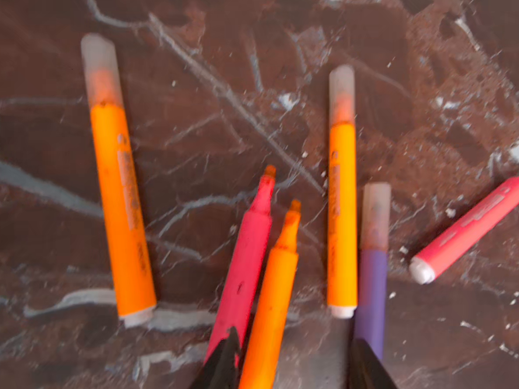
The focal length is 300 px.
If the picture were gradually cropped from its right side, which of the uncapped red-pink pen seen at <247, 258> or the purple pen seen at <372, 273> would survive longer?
the uncapped red-pink pen
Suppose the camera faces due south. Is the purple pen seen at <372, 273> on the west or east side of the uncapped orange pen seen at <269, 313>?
west
